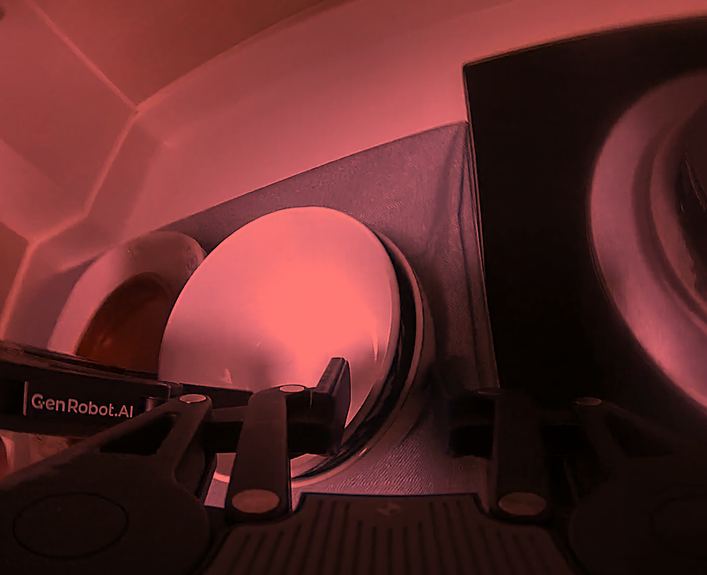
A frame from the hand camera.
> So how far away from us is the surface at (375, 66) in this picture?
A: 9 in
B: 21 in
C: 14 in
C
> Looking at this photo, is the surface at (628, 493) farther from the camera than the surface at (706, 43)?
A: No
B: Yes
A
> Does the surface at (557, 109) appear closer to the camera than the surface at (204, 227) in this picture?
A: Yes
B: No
A
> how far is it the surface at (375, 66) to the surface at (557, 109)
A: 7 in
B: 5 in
A
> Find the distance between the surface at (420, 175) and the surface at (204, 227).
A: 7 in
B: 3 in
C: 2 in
A
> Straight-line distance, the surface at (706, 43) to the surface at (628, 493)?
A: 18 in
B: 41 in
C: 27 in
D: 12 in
D
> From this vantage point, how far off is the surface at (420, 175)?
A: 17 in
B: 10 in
B
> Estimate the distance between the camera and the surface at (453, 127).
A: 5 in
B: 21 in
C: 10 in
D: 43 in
C
